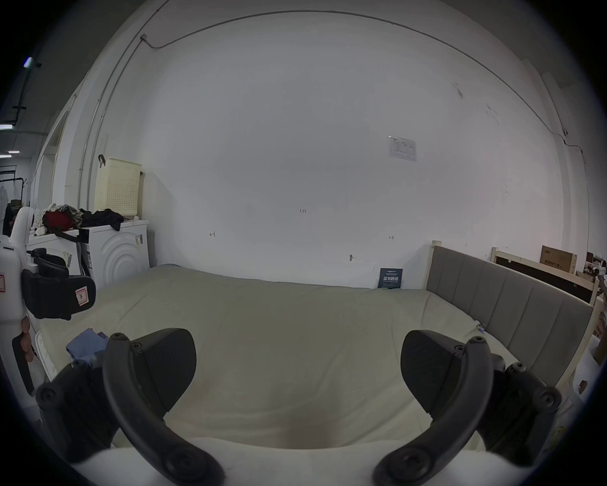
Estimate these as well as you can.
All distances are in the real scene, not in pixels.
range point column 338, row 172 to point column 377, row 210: 35.5 cm.
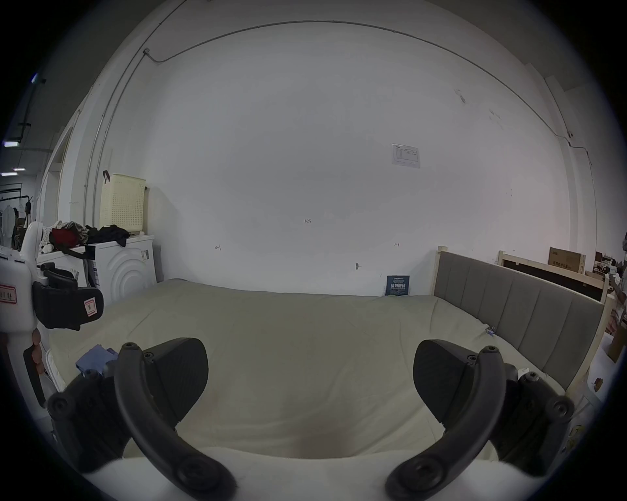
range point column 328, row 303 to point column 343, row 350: 42.3 cm.
